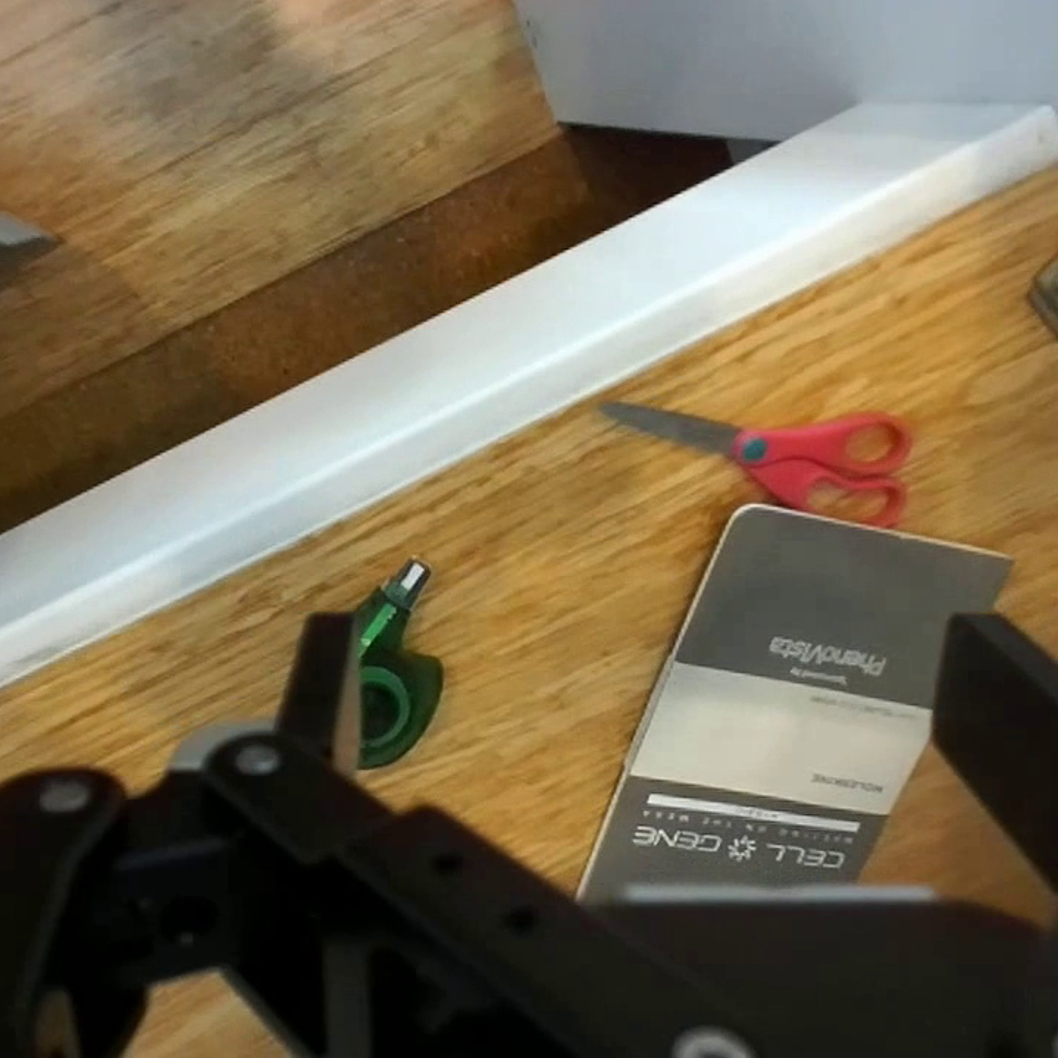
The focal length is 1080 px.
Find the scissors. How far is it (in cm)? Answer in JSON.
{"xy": [801, 465], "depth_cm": 40.7}
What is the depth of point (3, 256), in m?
1.037
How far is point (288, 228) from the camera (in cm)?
107.0
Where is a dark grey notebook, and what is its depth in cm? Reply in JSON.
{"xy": [782, 736], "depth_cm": 44.8}
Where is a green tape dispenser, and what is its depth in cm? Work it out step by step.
Position in the image: (403, 673)
Endpoints: (398, 574), (401, 756)
Apparent size = √((401 - 398)² + (756 - 574)²) = 182 px
Real size ≈ 7.2 cm
Distance from the camera = focal length · real size / apparent size = 1080 · 7.2 / 182 = 42.7 cm
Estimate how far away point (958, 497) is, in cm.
43.2
